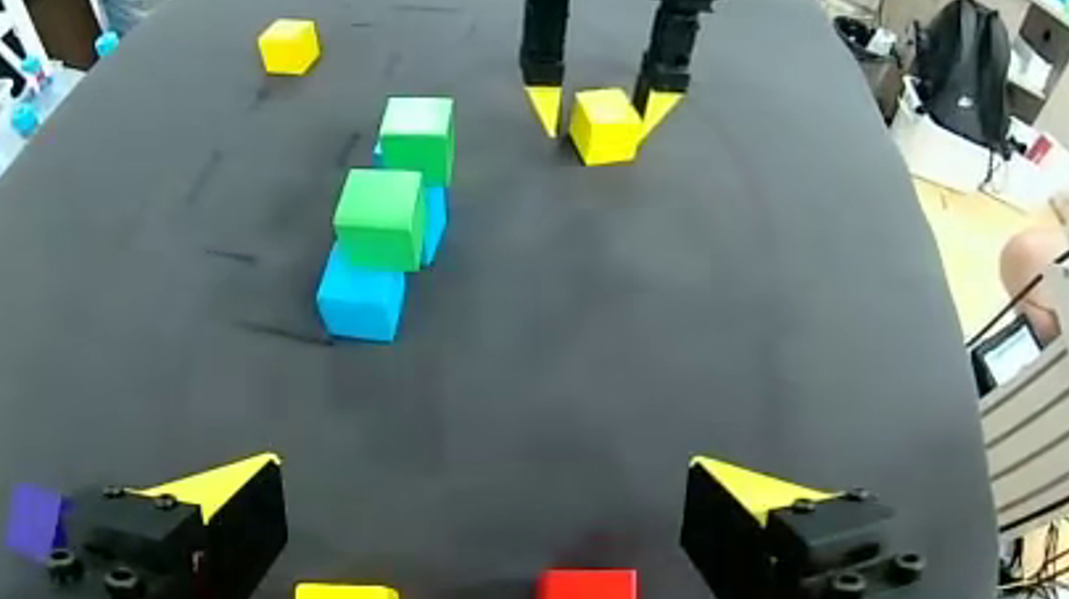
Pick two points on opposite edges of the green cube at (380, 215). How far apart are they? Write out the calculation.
Real span: about 3.9 cm
Edge pixels: (380, 170), (380, 267)
Span in the image = 267 - 170 = 97 px
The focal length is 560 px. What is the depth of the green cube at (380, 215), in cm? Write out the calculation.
Distance from the camera = focal length * real span / span in the image = 560 * 3.9 / 97 = 22.5 cm
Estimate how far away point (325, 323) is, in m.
0.232
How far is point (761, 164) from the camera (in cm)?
31.2
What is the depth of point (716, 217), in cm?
28.5
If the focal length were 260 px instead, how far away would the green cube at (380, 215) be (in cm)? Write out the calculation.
Distance from the camera = focal length * real span / span in the image = 260 * 3.9 / 97 = 10.5 cm
